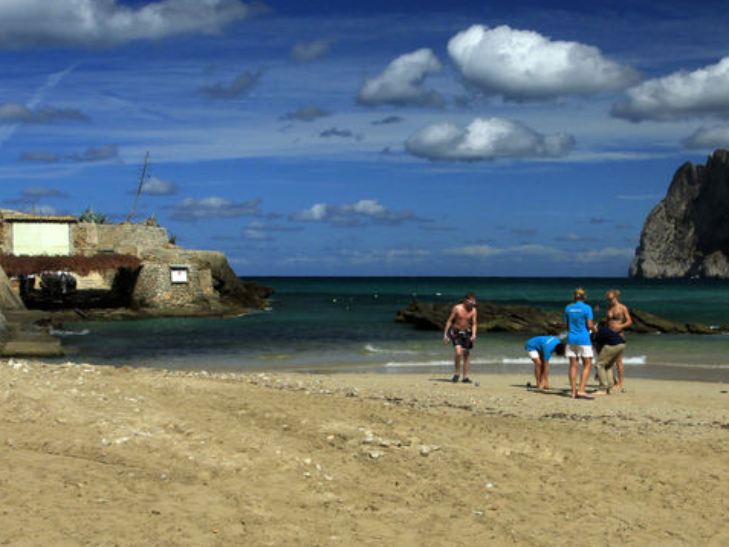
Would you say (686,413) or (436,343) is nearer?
(686,413)

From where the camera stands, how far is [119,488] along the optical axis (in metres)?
7.16

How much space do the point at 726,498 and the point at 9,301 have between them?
3352 centimetres

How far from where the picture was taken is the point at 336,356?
2627 centimetres

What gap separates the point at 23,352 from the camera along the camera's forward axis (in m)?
22.3

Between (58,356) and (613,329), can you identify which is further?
(58,356)

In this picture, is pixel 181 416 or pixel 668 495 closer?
pixel 668 495

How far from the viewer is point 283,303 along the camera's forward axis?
231 feet

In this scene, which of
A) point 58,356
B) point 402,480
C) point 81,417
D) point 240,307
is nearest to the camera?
point 402,480

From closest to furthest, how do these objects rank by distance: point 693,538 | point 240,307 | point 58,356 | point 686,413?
1. point 693,538
2. point 686,413
3. point 58,356
4. point 240,307

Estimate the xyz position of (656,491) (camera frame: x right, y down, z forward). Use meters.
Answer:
(2.48, 1.85, 7.57)

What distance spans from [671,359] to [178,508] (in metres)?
19.5

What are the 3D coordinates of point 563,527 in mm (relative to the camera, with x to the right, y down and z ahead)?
(1469, 1885, 6634)

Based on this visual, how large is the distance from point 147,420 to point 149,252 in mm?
41804

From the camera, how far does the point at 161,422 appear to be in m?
9.32

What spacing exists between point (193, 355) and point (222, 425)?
57.6 feet

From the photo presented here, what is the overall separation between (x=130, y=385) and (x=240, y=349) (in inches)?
644

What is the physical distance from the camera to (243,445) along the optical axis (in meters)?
8.59

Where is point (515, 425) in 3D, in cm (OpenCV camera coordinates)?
(184, 185, 1104)

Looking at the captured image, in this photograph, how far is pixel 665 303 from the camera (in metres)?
69.2

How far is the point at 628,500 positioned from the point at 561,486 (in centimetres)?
65

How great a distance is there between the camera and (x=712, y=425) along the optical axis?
38.3ft

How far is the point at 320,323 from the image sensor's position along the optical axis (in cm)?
4367
